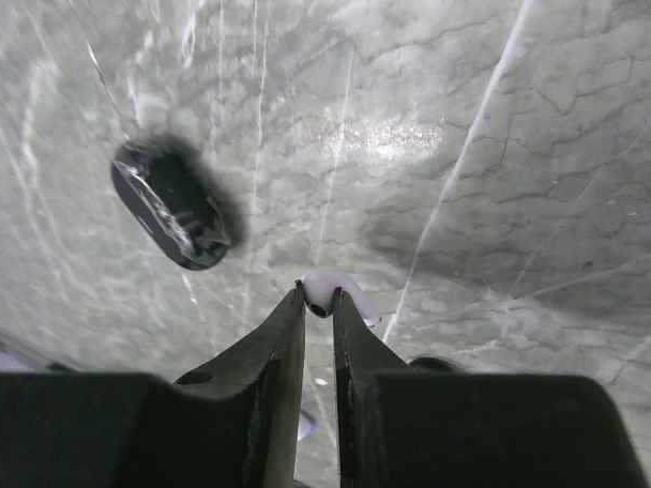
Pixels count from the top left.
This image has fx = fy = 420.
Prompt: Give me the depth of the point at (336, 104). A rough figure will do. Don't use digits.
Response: fourteen centimetres

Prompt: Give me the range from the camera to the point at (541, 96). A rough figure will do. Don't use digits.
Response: eleven centimetres

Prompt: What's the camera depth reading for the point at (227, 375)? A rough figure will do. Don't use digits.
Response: seven centimetres

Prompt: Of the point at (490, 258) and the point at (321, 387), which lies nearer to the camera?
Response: the point at (490, 258)

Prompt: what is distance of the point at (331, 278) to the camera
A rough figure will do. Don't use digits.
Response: fifteen centimetres

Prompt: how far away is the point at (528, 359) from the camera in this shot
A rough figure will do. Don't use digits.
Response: fifteen centimetres

